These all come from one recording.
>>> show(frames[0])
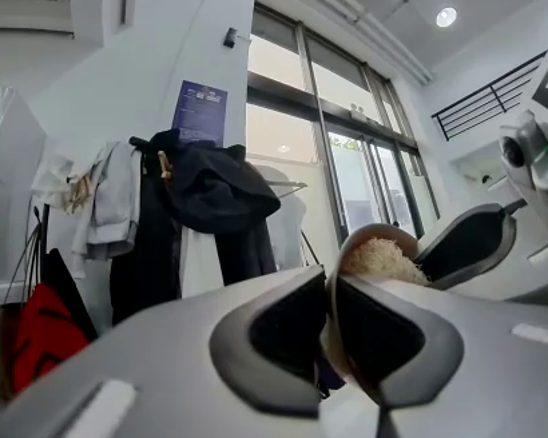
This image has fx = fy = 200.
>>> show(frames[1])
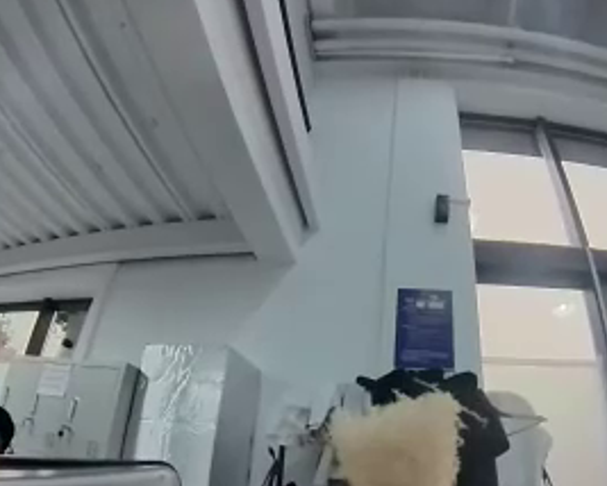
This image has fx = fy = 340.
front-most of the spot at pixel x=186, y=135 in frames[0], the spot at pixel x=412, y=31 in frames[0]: The spot at pixel x=186, y=135 in frames[0]
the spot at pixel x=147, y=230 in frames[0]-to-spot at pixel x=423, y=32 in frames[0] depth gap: 1.99 m
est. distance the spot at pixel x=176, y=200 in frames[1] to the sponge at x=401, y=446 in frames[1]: 2.38 m
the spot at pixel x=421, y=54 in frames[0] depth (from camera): 3.18 m
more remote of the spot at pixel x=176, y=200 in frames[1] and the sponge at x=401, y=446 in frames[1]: The spot at pixel x=176, y=200 in frames[1]
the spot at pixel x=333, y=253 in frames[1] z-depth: 2.10 m
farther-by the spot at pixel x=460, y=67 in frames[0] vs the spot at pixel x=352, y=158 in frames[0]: 0.46 m
